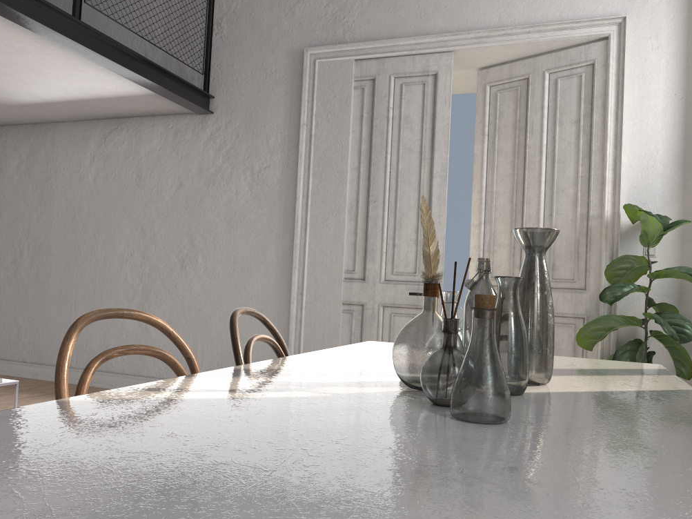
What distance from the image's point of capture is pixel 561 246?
4.37m

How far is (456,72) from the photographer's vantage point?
5.07 metres

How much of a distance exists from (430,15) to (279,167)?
65.2 inches

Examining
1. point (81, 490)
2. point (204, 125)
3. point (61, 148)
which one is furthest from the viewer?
point (61, 148)

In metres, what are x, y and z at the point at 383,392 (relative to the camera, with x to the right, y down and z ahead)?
(0.08, 0.28, 1.26)

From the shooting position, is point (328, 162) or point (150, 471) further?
point (328, 162)

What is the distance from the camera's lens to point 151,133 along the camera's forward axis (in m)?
5.51

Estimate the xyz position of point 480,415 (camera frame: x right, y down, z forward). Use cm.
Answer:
(22, 25, 99)

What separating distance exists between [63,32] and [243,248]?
6.76 feet

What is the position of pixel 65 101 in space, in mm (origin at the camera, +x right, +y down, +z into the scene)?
(-2364, -1336, 5170)

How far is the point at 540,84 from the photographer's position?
14.9 feet

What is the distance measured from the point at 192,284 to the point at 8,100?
7.27ft

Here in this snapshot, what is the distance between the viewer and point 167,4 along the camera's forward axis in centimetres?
554

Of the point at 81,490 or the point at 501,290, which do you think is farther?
the point at 501,290

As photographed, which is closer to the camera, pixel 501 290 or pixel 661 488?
pixel 661 488

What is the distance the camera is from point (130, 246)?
5511 mm

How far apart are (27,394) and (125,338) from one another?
89 centimetres

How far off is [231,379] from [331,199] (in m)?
3.60

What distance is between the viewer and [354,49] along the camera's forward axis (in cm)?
485

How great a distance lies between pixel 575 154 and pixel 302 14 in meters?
2.45

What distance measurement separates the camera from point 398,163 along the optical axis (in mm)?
4711

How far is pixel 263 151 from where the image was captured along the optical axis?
16.7 feet

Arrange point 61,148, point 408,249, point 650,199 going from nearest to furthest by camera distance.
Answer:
1. point 650,199
2. point 408,249
3. point 61,148
